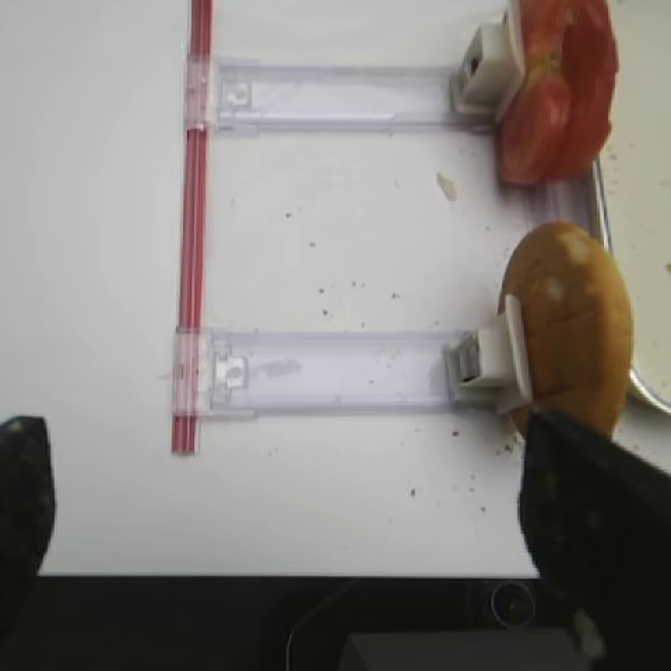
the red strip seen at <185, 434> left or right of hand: left
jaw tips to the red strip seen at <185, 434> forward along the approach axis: 6 inches
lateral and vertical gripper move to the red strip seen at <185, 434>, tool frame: 2 inches to the left / 4 inches down
